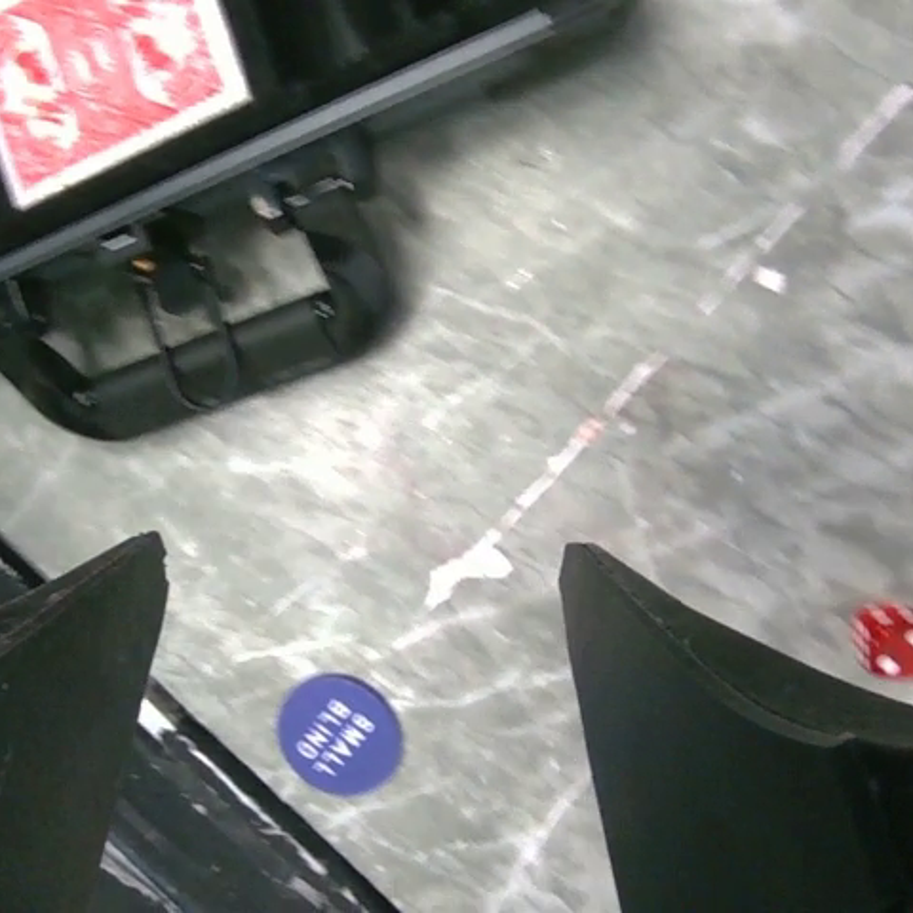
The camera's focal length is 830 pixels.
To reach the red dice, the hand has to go right.
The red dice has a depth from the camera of 9 inches.
